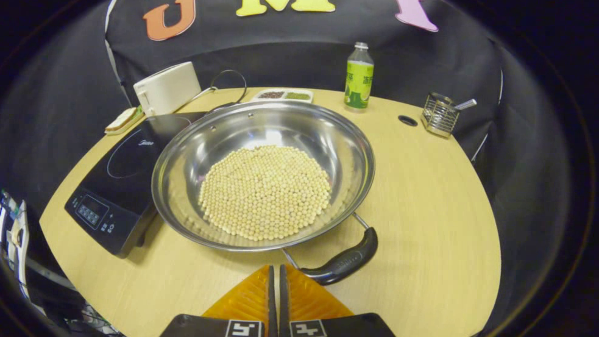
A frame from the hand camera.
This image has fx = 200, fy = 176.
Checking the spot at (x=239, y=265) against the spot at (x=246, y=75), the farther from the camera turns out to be the spot at (x=246, y=75).
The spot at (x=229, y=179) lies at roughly 10.5 inches from the camera.
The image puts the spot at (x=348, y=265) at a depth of 5.2 inches.
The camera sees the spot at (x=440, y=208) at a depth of 9.7 inches.
